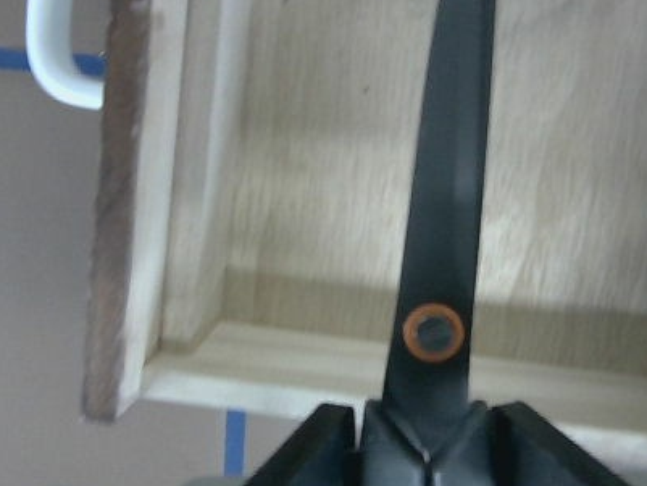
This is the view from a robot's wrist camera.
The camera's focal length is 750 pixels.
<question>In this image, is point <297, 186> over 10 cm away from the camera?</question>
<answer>yes</answer>
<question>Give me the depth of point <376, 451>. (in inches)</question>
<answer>5.2 in</answer>
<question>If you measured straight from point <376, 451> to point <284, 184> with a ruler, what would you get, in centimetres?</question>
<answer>12.9 cm</answer>
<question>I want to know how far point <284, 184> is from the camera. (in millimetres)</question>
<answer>246 mm</answer>
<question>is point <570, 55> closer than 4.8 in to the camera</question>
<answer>no</answer>
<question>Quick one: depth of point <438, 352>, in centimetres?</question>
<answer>13.4 cm</answer>
